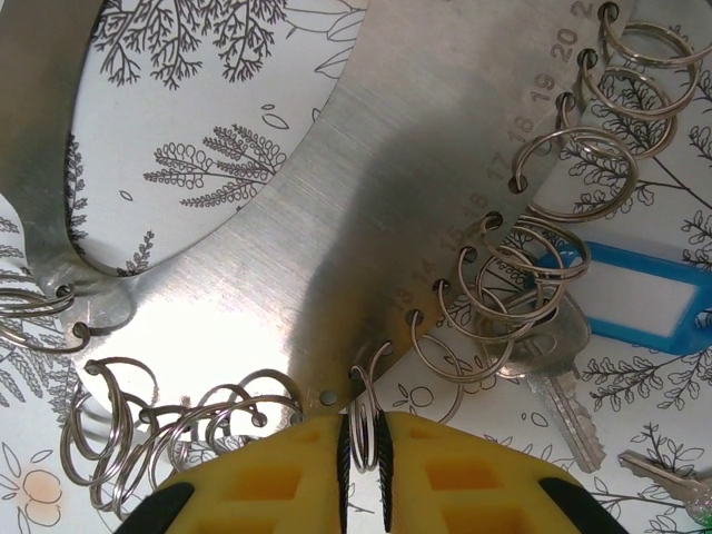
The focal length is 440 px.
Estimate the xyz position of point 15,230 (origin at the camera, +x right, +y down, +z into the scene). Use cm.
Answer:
(-8.3, -0.9, 10.4)

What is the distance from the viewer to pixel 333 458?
7.2 centimetres

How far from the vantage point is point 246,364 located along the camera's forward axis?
10.8cm

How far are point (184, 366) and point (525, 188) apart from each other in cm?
9.3

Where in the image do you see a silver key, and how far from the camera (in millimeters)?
[562, 389], 108 millimeters

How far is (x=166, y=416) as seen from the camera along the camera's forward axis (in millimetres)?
112

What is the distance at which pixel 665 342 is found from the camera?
10.5 cm

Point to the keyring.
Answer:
(365, 421)

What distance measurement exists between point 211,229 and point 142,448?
0.204ft

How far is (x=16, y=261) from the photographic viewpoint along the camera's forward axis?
10.5 centimetres

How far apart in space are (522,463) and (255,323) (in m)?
0.07

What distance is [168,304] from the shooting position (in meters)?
0.11

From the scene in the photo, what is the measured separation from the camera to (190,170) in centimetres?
10.0

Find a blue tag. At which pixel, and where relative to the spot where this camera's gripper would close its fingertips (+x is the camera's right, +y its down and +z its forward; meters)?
(628, 292), offset (0.063, -0.030, 0.010)

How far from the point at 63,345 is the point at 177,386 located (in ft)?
0.10

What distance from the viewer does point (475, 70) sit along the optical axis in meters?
0.10

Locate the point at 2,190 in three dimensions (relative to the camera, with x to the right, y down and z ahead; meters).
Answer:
(-0.085, -0.018, 0.102)
